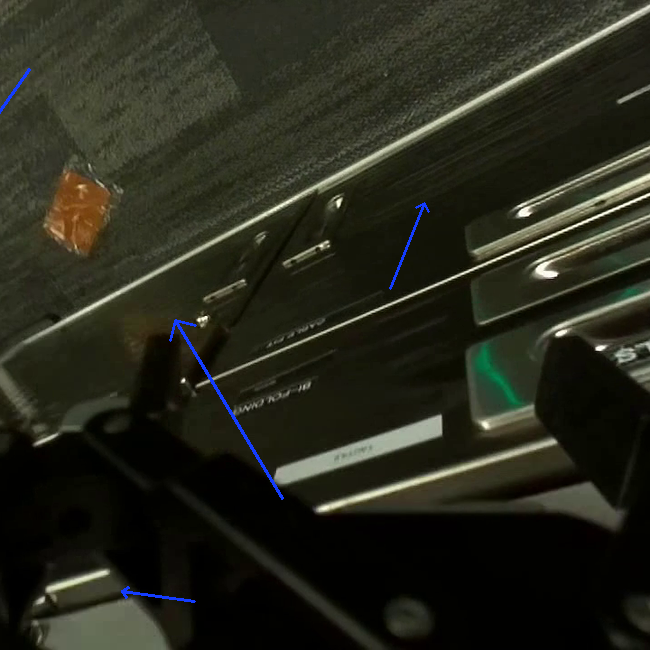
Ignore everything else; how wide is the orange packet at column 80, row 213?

About 11.1 cm, judging by the image.

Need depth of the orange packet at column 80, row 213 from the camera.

The depth is 117.9 cm.

